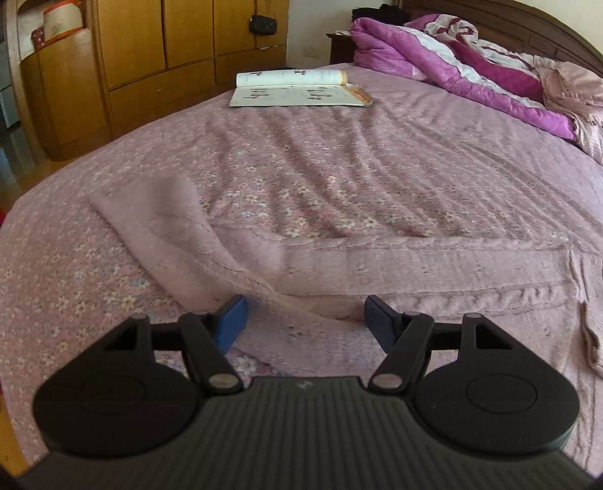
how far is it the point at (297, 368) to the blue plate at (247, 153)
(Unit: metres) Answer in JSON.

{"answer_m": null}

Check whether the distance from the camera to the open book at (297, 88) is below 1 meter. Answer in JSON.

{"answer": true}

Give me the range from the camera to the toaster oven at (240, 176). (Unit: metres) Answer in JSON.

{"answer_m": null}

